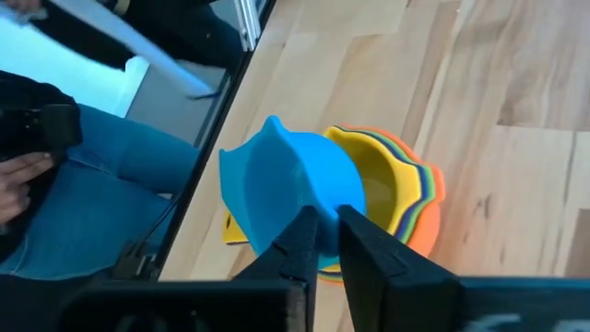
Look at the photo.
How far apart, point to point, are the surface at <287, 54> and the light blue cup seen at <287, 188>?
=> 24.7 centimeters.
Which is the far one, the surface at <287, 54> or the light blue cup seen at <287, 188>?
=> The surface at <287, 54>.
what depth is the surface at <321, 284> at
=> 20.9 centimeters.
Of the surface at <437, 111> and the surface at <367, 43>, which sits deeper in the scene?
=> The surface at <367, 43>.
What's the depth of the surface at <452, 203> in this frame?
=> 17.6 centimeters.
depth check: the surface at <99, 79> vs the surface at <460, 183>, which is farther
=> The surface at <99, 79>.
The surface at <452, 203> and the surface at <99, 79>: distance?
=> 350.6 centimeters.
